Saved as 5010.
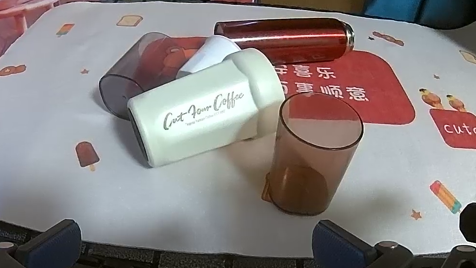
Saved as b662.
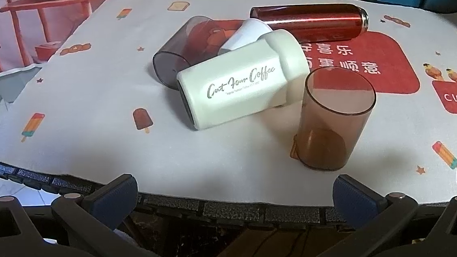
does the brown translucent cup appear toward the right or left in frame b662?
Right
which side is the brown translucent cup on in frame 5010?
Right
